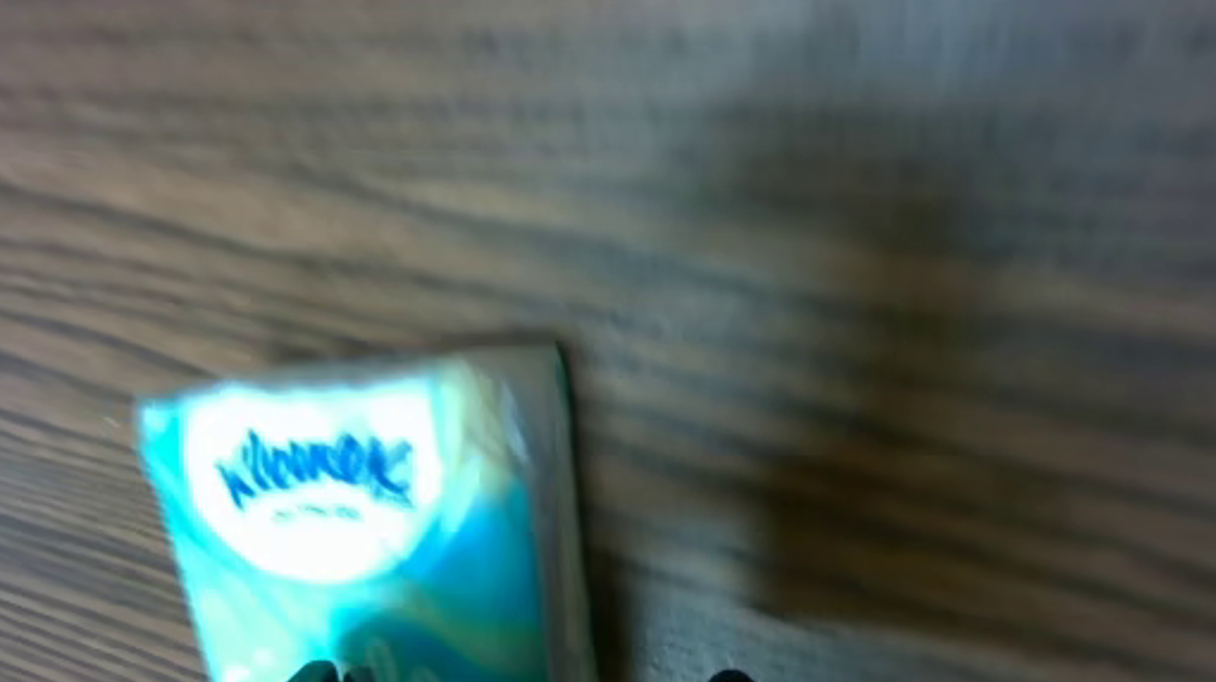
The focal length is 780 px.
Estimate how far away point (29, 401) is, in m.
0.14
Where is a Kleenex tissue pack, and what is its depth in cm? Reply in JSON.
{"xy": [368, 490], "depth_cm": 9.5}
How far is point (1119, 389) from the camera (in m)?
0.09
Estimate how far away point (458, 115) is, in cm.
10.3
